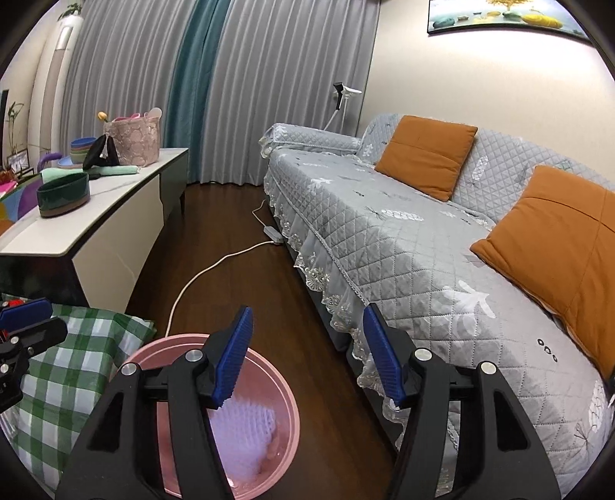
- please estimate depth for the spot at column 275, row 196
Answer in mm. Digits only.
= 1235
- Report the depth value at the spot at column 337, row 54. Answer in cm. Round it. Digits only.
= 160
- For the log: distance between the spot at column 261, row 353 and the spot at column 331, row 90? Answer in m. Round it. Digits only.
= 2.16
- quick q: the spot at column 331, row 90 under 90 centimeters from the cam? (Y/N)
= N
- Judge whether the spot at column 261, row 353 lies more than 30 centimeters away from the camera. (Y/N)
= Y
